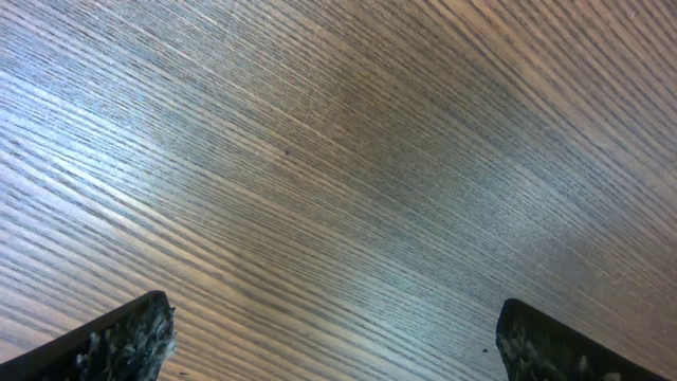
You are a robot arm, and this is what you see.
**Question:** From this vantage point, how far off is the spot at (x=135, y=44)? Measure in centimetres. No need to be exact. Reply in plain English.
**Answer:** Estimated at 11cm.

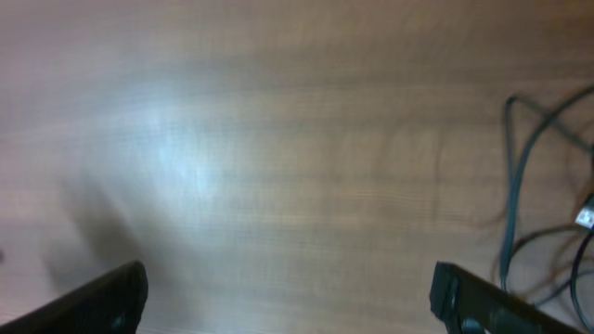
**Question:** From this vantage point, how far off is the spot at (x=535, y=110)? Measure in centimetres. No need to be exact. Reply in plain English.
**Answer:** Estimated at 28cm.

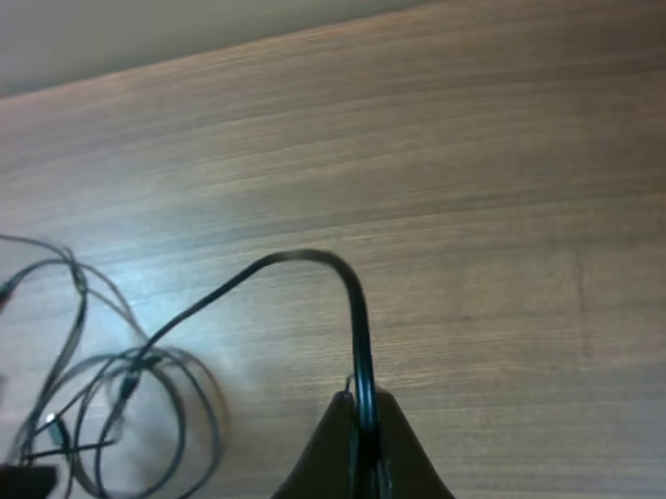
**Question:** From this vantage point, how far off is the spot at (x=462, y=309)? Measure in centimetres. No need to be exact. Reply in plain English.
**Answer:** Estimated at 39cm.

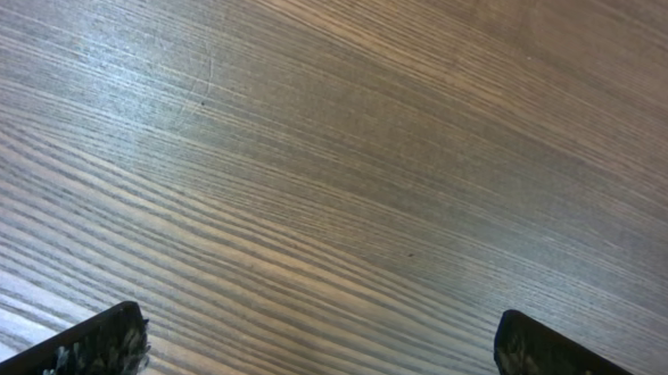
**Question:** From this vantage point, how far off is the spot at (x=42, y=191)? Measure in centimetres. No need to be exact. Reply in plain English.
**Answer:** Estimated at 20cm.

